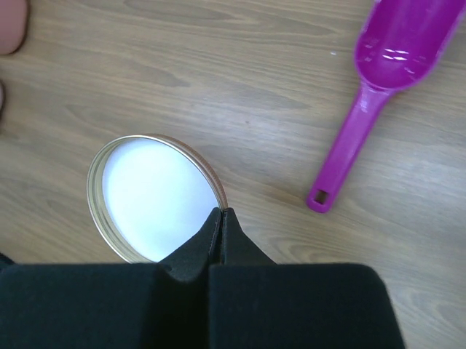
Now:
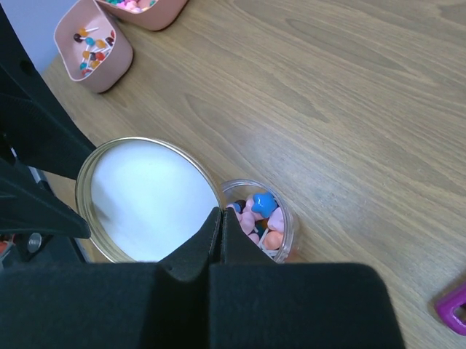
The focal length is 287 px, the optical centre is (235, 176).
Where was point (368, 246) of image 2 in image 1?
[252, 176]
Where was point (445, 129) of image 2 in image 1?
[276, 58]
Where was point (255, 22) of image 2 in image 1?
[98, 14]
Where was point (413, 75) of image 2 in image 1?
[240, 20]
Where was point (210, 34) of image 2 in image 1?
[64, 39]
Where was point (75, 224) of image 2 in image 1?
moved
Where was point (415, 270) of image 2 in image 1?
[289, 179]
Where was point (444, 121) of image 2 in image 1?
[273, 51]
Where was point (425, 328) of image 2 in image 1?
[307, 219]
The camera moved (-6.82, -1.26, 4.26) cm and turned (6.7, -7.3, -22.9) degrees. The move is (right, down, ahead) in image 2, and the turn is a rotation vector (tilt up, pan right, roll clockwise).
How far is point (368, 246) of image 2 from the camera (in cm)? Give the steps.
In image 1: (252, 176)
Lens distortion: small
Corrected for the turn = (252, 176) rotated by (-6.7, 7.3, 22.9) degrees = (280, 223)
Shift in x = 280 − 368 = -88 px
Pixels from centre = 280 − 235 = 45 px
Depth = (focal length × move right − pixels from centre × move ahead) ÷ shift = (287 × (-6.82) − 45 × 4.26) ÷ (-88) = (-1957.34 − 191.7) ÷ (-88) = -2149.04 ÷ (-88) = 24.4 cm
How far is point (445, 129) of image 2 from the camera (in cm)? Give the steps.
In image 1: (276, 58)
Lens distortion: small
Corrected for the turn = (276, 58) rotated by (-6.7, 7.3, 22.9) degrees = (348, 123)
Shift in x = 348 − 445 = -97 px
Pixels from centre = 348 − 235 = 113 px
Depth = (focal length × move right − pixels from centre × move ahead) ÷ shift = (287 × (-6.82) − 113 × 4.26) ÷ (-97) = (-1957.34 − 481.38) ÷ (-97) = -2438.72 ÷ (-97) = 25.1 cm
